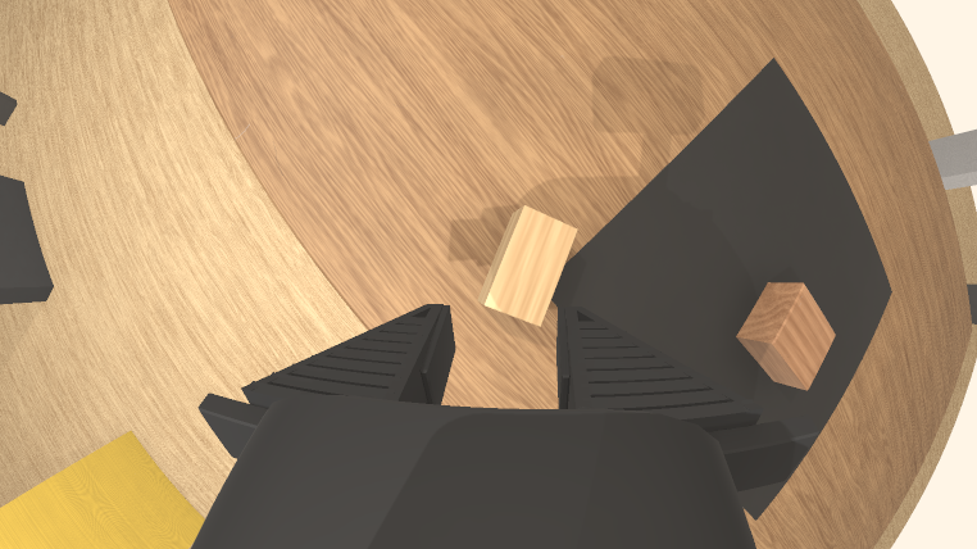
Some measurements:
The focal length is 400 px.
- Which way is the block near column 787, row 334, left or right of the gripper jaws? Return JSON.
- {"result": "right"}
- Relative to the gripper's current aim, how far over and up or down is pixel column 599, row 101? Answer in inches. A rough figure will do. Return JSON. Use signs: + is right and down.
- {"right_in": 2, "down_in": -2}
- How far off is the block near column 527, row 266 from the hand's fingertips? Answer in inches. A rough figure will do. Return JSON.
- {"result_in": 4}
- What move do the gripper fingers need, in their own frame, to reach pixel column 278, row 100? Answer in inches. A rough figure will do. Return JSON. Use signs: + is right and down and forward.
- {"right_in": -7, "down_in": -3, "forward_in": 6}
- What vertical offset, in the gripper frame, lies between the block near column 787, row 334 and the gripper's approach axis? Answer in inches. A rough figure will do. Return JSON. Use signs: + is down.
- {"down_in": 4}
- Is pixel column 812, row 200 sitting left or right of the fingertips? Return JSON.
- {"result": "right"}
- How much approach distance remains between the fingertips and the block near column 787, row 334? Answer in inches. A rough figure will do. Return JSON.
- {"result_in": 4}
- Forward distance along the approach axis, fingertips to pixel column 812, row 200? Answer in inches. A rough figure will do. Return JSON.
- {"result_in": 9}
